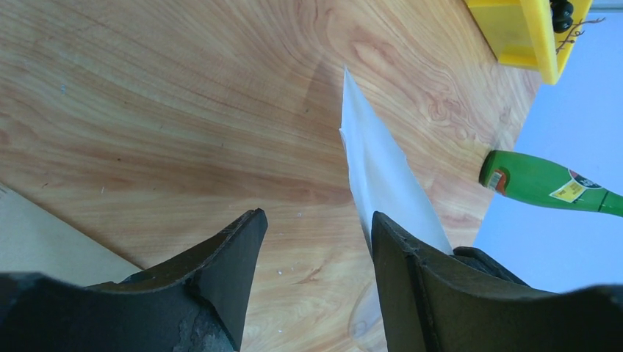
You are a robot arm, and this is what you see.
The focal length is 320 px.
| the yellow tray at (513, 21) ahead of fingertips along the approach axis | 17.7 cm |
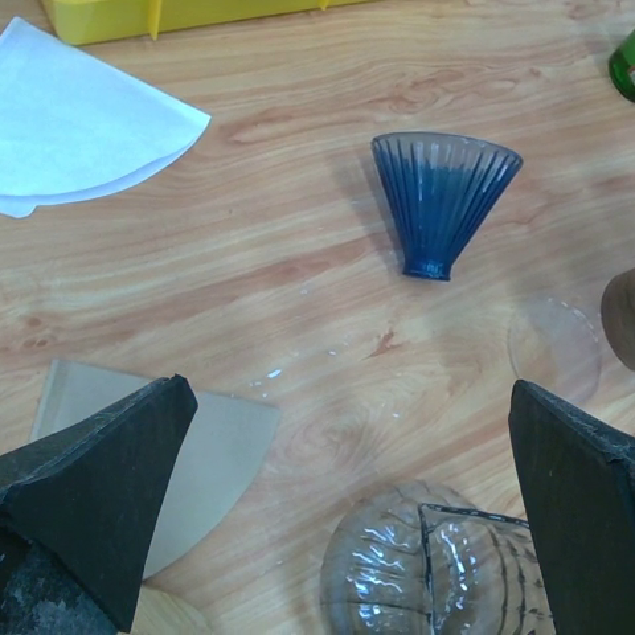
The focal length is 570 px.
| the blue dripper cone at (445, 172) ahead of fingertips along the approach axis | 19.5 cm |
